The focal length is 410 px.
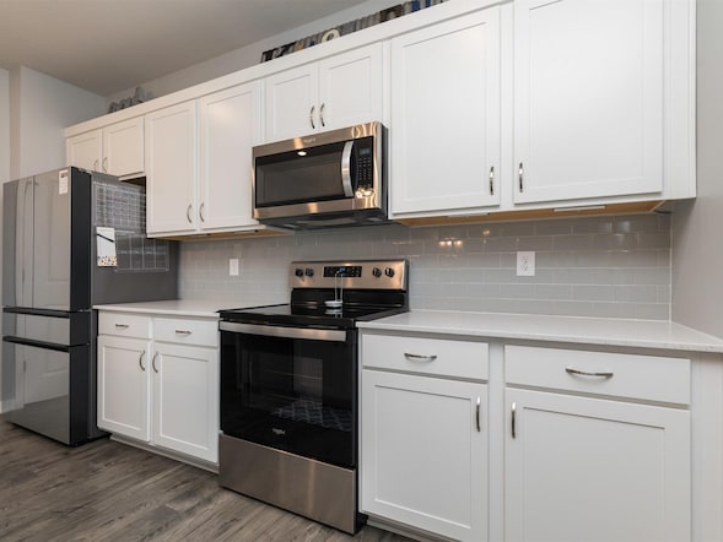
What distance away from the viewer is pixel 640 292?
5.63 ft

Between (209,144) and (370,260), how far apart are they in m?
1.22

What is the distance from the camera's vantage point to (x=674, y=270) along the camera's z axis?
1646 mm

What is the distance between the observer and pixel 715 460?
1.18 metres

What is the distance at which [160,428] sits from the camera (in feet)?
7.43

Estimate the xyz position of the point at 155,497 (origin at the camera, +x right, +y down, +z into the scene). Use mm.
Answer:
(-983, 1078, 1918)

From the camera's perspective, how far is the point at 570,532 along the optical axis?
135cm

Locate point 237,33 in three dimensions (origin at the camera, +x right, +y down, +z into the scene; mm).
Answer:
(-816, -1561, 2659)

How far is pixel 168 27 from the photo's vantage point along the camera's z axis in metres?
2.56

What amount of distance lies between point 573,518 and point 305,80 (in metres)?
2.18

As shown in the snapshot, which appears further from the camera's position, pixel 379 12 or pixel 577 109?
pixel 379 12

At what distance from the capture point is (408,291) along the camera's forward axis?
2.15 m

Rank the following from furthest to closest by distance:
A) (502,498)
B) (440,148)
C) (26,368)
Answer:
(26,368) → (440,148) → (502,498)

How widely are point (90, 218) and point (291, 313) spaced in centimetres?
158

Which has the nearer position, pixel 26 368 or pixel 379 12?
pixel 379 12

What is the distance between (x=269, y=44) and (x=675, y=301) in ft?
8.92

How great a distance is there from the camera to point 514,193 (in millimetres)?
1652

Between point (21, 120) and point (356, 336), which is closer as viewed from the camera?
point (356, 336)

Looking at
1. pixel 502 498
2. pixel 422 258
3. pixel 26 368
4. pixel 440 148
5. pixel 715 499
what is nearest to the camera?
pixel 715 499

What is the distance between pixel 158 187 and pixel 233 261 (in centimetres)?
68

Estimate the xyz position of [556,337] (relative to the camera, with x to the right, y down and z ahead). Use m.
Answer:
(0.63, 0.21, 1.32)

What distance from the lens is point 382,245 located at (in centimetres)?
226

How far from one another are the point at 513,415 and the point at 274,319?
1.03m
